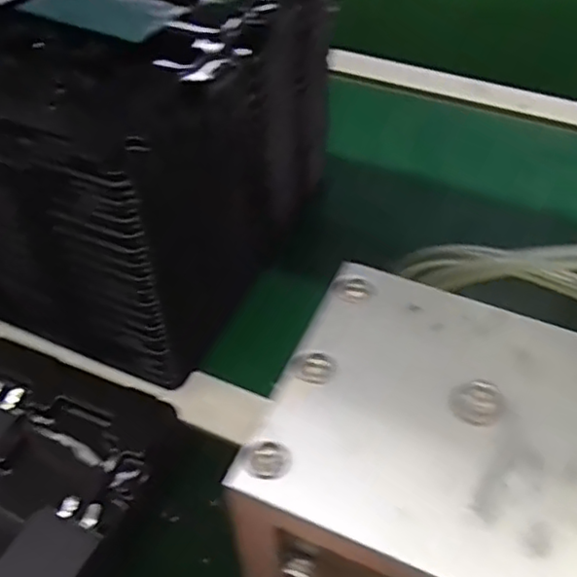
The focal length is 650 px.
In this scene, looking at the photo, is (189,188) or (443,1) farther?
(443,1)

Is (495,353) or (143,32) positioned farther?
(143,32)

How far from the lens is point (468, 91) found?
659 millimetres

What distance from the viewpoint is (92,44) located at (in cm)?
41.0

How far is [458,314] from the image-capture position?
7.13 inches

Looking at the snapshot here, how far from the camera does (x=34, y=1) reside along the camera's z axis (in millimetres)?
434

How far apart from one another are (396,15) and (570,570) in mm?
830

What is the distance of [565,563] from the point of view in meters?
0.136

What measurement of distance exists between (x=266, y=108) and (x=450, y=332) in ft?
1.033

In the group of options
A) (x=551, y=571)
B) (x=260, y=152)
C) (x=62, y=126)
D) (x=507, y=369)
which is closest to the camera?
(x=551, y=571)

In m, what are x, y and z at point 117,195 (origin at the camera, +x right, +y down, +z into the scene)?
(-0.086, -0.046, 0.327)

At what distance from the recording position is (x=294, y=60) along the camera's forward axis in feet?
1.526

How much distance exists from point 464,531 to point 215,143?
318 mm

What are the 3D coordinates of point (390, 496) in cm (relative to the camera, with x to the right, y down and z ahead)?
(2.3, 4.8, 14.5)

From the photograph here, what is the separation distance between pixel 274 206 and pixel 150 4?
0.555ft

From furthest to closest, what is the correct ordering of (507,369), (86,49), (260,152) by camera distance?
(260,152), (86,49), (507,369)

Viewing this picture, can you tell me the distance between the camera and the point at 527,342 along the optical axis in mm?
172

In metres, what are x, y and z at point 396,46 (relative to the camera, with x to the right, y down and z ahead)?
(0.140, -0.313, 0.883)

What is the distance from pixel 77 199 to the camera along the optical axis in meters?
0.345

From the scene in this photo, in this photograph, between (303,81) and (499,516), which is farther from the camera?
(303,81)

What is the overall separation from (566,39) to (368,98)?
28.5 centimetres

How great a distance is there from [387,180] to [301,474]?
48.6 cm

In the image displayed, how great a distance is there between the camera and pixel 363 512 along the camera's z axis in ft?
0.470
